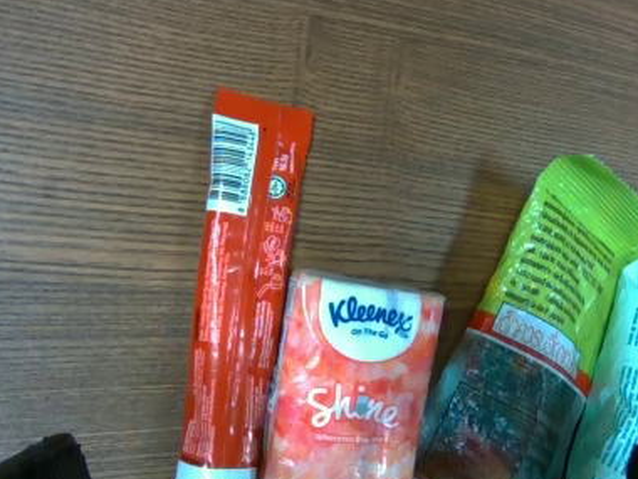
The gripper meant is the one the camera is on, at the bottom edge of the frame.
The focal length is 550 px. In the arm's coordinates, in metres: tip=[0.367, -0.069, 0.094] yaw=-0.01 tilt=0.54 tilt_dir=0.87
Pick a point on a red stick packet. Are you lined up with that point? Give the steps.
Red stick packet: pixel (242, 303)
Going straight down, the gripper lands at: (257, 356)
Offset right in the image ~ -0.005 m
Offset up in the image ~ 0.018 m
Image right, in the arm's axes = (cos(yaw), sin(yaw)) = (cos(-0.01), sin(-0.01)) = (1.000, -0.010)
Image up, in the arm's axes = (-sin(yaw), cos(yaw)) = (0.010, 1.000)
Move = offset right * image right + offset up * image up = -0.005 * (1.000, -0.010) + 0.018 * (0.010, 1.000) = (-0.005, 0.018) m
Goal = tip + move = (0.367, -0.069) + (-0.005, 0.018) = (0.362, -0.051) m
Distance to move = sqrt((-0.005)**2 + 0.018**2) = 0.019 m
Lined up (within 0.02 m)? 0.019 < 0.02, so yes
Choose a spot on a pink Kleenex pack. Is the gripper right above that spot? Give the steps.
Pink Kleenex pack: pixel (351, 385)
Going straight down, the gripper lands at: (257, 356)
Offset right in the image ~ 0.028 m
Offset up in the image ~ -0.009 m
Image right, in the arm's axes = (cos(yaw), sin(yaw)) = (cos(-0.01), sin(-0.01)) = (1.000, -0.010)
Image up, in the arm's axes = (-sin(yaw), cos(yaw)) = (0.010, 1.000)
Move = offset right * image right + offset up * image up = 0.028 * (1.000, -0.010) + (-0.009) * (0.010, 1.000) = (0.028, -0.009) m
Goal = tip + move = (0.367, -0.069) + (0.028, -0.009) = (0.395, -0.078) m
Distance to move = sqrt(0.028**2 + (-0.009)**2) = 0.029 m
Lined up (within 0.02 m)? 0.029 >= 0.02, so no
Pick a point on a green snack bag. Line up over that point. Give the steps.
Green snack bag: pixel (544, 370)
Going straight down, the gripper lands at: (257, 356)
Offset right in the image ~ 0.107 m
Offset up in the image ~ -0.010 m
Image right, in the arm's axes = (cos(yaw), sin(yaw)) = (cos(-0.01), sin(-0.01)) = (1.000, -0.010)
Image up, in the arm's axes = (-sin(yaw), cos(yaw)) = (0.010, 1.000)
Move = offset right * image right + offset up * image up = 0.107 * (1.000, -0.010) + (-0.010) * (0.010, 1.000) = (0.107, -0.011) m
Goal = tip + move = (0.367, -0.069) + (0.107, -0.011) = (0.474, -0.080) m
Distance to move = sqrt(0.107**2 + (-0.011)**2) = 0.108 m
Lined up to begin with (within 0.02 m)? 0.108 >= 0.02, so no
